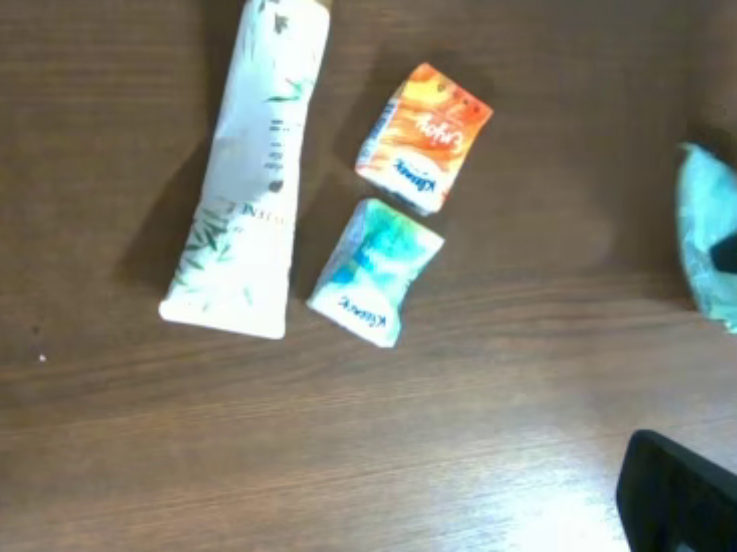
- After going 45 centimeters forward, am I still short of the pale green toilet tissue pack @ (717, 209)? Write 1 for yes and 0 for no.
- 0
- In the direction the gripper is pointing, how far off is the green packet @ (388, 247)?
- I'd say 25.7 centimeters.
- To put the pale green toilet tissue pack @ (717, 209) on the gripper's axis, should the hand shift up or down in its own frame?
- It's down.
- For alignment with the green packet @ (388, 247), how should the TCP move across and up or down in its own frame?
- It's 4.8 centimeters right and 9.1 centimeters down in the gripper's frame.
